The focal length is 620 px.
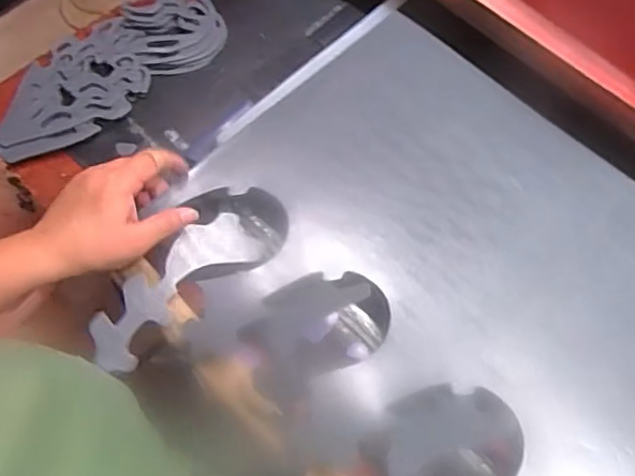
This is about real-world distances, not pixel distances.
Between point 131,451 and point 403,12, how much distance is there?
0.51 m

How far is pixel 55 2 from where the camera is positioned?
3.436 ft

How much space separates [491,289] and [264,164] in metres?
0.22

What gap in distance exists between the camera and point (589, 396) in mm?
484

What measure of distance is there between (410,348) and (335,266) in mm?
90

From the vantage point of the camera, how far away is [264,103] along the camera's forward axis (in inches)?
23.00

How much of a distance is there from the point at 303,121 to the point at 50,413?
361mm

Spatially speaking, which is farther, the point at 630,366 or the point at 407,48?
the point at 407,48

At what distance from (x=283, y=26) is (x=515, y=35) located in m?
0.25

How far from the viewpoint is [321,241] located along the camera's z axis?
528 mm

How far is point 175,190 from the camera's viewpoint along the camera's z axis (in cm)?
53.4

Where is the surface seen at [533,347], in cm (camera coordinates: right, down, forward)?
(17.0, 8.6, 49.5)

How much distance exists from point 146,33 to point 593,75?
441mm

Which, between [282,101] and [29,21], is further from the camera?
[29,21]

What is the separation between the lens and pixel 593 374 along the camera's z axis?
49.4cm

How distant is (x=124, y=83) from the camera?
0.62m

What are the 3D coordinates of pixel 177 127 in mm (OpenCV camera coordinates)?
(-138, -109, 609)

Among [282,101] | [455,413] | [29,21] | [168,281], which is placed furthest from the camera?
[29,21]

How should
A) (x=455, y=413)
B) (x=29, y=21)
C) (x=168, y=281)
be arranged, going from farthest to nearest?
(x=29, y=21) → (x=168, y=281) → (x=455, y=413)

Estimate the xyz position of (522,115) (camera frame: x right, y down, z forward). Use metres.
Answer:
(0.192, -0.115, 0.585)

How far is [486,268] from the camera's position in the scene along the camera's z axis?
522 millimetres

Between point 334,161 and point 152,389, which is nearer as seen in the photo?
point 152,389

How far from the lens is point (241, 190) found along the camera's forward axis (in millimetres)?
542
